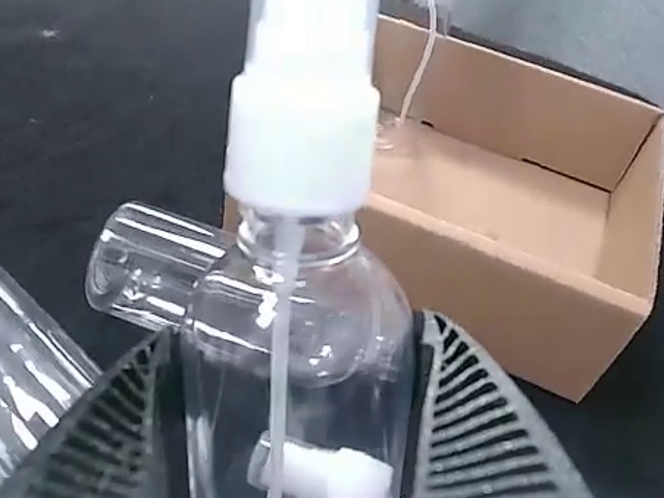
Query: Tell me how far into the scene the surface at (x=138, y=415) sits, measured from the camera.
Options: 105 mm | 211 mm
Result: 105 mm
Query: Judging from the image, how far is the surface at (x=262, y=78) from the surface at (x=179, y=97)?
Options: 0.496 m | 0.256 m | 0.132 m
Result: 0.256 m
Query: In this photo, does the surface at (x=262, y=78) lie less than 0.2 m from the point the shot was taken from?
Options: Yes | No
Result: Yes
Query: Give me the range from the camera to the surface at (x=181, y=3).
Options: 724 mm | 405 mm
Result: 405 mm
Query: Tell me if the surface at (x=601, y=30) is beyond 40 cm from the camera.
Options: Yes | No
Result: Yes
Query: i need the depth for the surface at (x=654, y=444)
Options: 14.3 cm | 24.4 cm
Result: 24.4 cm
